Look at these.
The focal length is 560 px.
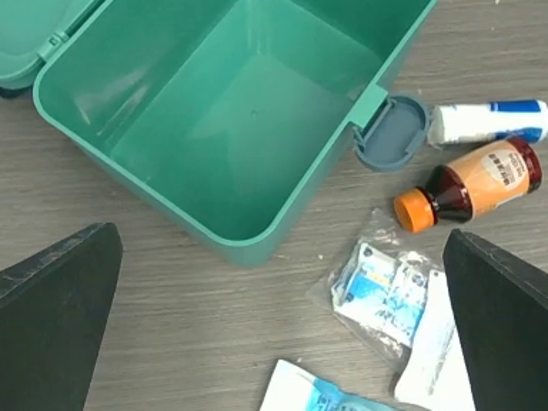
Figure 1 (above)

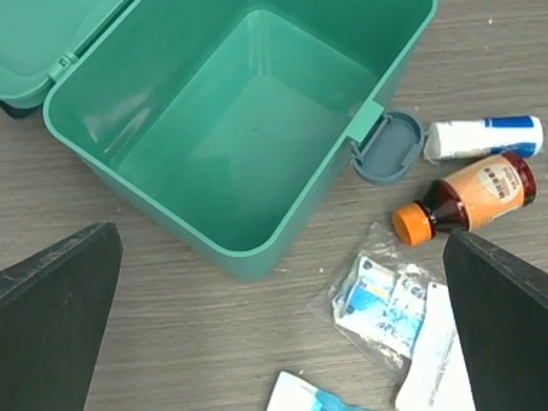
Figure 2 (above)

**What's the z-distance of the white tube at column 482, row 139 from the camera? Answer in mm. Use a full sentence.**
Along the camera's viewing axis, the white tube at column 482, row 139 is 416 millimetres out.

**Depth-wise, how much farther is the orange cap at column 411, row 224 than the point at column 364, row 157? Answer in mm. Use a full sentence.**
Depth-wise, the orange cap at column 411, row 224 exceeds the point at column 364, row 157 by 66 millimetres.

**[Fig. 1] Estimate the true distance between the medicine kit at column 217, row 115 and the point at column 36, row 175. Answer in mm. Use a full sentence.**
The estimated distance from the point at column 36, row 175 to the medicine kit at column 217, row 115 is 143 millimetres.

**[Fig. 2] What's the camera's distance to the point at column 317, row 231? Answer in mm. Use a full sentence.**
The depth of the point at column 317, row 231 is 425 millimetres.

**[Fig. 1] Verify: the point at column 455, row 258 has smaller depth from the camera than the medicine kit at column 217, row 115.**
yes

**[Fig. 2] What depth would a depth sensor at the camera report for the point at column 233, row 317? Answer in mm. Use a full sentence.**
Seen from the camera, the point at column 233, row 317 lies at a depth of 407 millimetres.

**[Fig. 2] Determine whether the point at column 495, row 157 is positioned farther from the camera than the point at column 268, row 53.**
no

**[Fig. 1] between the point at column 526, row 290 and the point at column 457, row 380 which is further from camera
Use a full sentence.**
From the camera's viewpoint, the farther of the point at column 526, row 290 and the point at column 457, row 380 is the point at column 457, row 380.

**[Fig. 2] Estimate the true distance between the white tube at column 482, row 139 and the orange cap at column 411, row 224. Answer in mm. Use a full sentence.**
As the crow flies, the white tube at column 482, row 139 to the orange cap at column 411, row 224 is 92 millimetres.

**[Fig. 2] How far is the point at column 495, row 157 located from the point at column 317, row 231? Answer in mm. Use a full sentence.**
The point at column 317, row 231 lies at a distance from the point at column 495, row 157 of about 142 millimetres.

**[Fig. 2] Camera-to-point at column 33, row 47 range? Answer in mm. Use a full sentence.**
The estimated depth of the point at column 33, row 47 from the camera is 371 millimetres.

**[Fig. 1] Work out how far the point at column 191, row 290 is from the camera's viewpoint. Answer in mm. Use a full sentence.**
From the lens, the point at column 191, row 290 is about 401 millimetres away.

